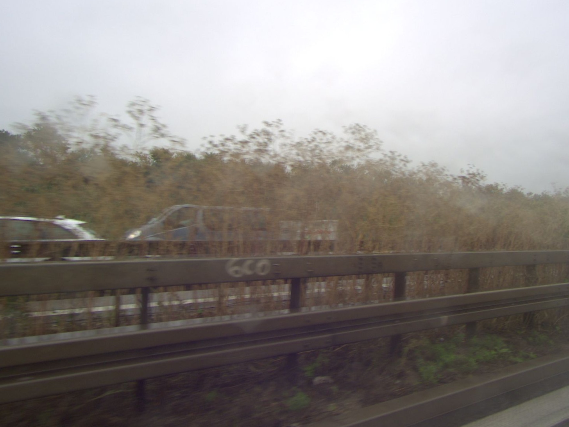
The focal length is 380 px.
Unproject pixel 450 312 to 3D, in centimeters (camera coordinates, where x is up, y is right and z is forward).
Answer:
(-101, 176, 405)

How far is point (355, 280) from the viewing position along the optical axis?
4.82 m

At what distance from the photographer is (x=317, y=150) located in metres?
4.21

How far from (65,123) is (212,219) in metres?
1.48

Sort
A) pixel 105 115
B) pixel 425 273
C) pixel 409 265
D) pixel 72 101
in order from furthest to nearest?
pixel 425 273 → pixel 409 265 → pixel 105 115 → pixel 72 101

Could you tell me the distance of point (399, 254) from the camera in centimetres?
399

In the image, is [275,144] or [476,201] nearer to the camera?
[275,144]

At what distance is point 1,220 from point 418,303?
3.58 meters

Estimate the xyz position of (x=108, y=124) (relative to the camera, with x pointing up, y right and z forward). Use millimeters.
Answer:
(725, -1500, 3293)

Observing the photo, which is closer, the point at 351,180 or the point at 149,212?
the point at 149,212

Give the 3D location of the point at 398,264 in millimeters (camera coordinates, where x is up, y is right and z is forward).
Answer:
(-499, 1160, 3921)

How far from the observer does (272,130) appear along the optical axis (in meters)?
4.25

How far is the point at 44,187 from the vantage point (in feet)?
9.84

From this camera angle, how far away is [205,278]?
285 centimetres

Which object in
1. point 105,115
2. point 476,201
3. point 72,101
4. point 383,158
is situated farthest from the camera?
point 476,201

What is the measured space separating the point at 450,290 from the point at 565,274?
3.47 metres

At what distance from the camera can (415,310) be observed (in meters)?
3.83

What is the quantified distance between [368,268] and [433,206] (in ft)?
4.36

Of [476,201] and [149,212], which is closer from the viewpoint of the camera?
[149,212]

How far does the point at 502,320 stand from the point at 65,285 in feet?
18.3

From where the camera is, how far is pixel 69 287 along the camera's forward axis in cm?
240

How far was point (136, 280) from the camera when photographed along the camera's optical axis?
262 centimetres

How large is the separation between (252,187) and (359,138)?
165 centimetres
